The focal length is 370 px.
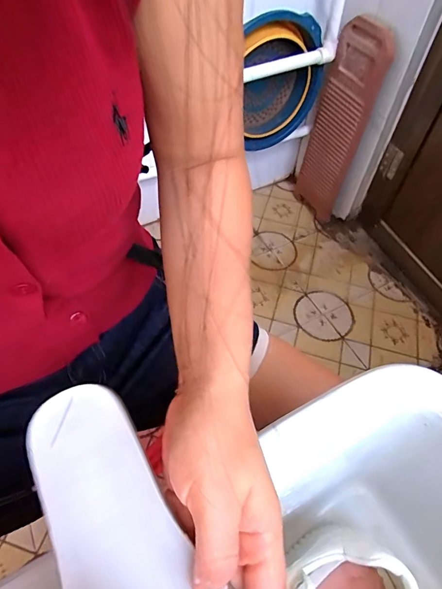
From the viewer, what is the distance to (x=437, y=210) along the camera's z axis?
3.892 ft

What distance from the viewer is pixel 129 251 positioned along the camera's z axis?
35.1 cm

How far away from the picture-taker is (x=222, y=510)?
0.178m

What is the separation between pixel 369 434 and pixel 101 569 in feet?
0.797

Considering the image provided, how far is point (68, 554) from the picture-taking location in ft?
0.649

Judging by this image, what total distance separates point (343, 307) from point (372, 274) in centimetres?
19.5

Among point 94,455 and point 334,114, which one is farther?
point 334,114

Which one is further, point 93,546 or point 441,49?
point 441,49

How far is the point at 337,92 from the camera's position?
1.133 metres

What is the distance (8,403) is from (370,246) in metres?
1.243

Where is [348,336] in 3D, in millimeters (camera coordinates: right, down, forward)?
(377, 126, 1103)

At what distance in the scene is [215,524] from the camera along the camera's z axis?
17.6 centimetres

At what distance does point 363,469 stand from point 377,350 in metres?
0.772

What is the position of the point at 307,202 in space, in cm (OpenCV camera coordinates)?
(32.7, -34.9, 140.2)

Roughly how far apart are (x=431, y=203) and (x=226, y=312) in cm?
122.1

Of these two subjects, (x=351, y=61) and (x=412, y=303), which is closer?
(x=351, y=61)

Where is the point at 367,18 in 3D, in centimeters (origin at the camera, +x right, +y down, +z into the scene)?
(38.4, -72.3, 97.2)

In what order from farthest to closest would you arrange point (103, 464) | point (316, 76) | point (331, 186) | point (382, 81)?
point (331, 186) > point (316, 76) > point (382, 81) > point (103, 464)

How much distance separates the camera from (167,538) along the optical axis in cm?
20.1

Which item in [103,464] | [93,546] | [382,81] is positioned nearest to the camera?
[93,546]

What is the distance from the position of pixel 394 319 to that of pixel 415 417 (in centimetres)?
90.8

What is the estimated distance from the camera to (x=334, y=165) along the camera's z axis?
1.223 m

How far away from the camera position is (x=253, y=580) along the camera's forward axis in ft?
0.602
